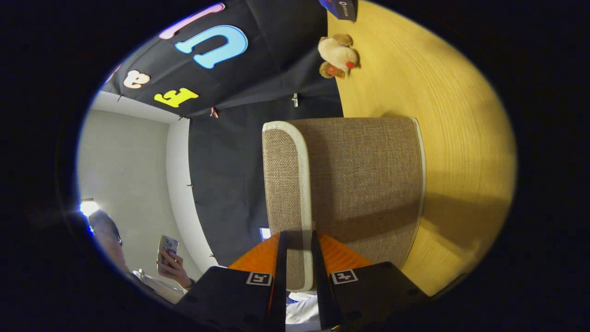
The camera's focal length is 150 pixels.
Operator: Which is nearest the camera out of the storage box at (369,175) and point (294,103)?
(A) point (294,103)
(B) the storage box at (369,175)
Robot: (B)
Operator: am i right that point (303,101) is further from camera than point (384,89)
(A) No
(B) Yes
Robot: (B)
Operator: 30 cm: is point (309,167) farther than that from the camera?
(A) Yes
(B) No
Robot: (B)
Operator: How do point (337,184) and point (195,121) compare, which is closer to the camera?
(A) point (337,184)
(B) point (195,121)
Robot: (A)
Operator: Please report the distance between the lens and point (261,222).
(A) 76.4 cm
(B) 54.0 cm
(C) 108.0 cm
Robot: (C)
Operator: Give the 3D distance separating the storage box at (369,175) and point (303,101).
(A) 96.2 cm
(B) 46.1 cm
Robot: (A)
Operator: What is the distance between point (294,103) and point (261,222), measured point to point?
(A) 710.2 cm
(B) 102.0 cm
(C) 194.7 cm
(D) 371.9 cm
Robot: (B)
